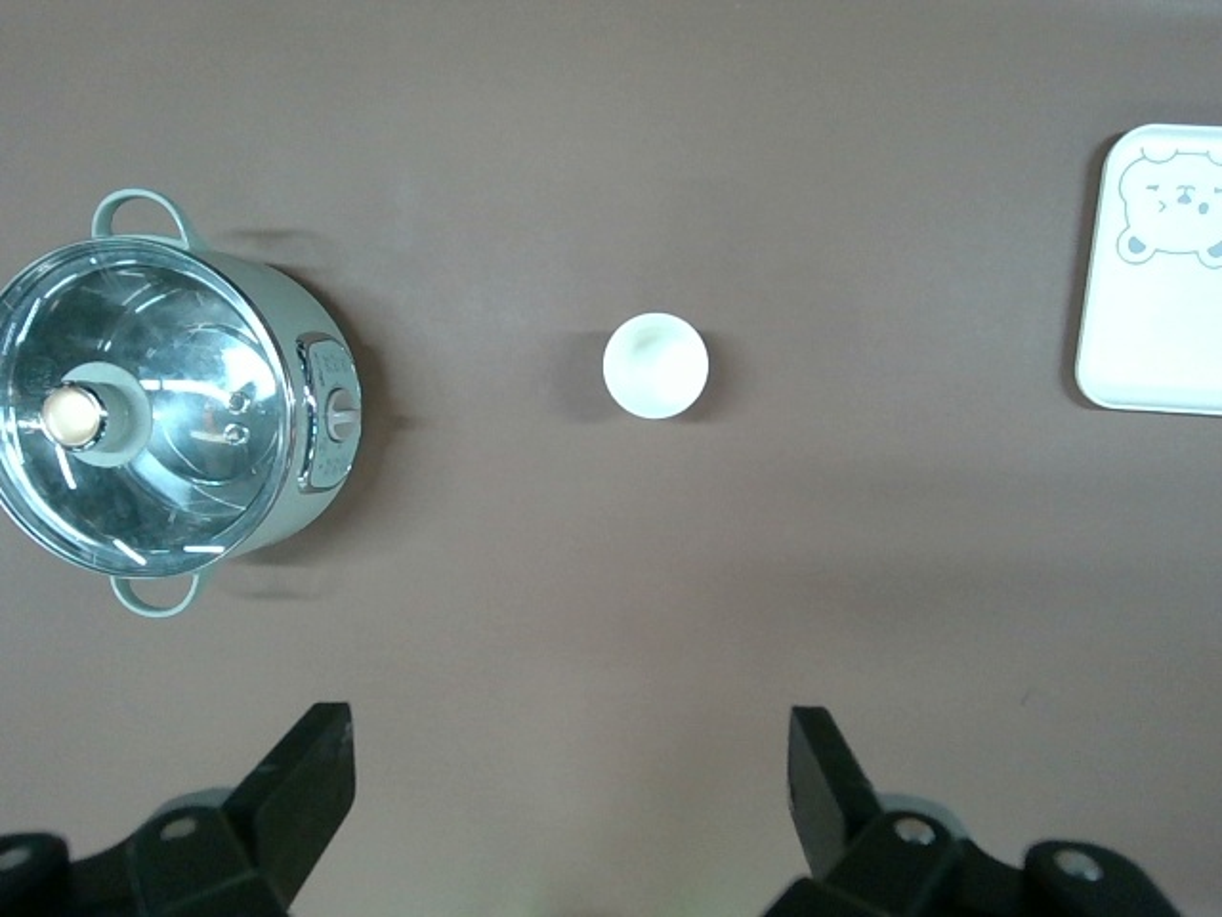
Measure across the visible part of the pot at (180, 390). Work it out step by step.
Actual size ≈ 26.5 cm
Opposite edges: (28, 534), (285, 278)
Apparent size = √((285 − 28)² + (534 − 278)²) = 363 px
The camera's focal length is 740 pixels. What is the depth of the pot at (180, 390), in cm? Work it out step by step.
Distance from the camera = focal length × actual size / apparent size = 740 × 26.5 / 363 = 54.0 cm
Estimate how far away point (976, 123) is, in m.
0.587
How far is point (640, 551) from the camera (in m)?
0.648
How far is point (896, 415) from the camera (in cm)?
61.9
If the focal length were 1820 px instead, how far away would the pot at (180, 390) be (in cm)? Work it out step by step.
Distance from the camera = focal length × actual size / apparent size = 1820 × 26.5 / 363 = 132.9 cm
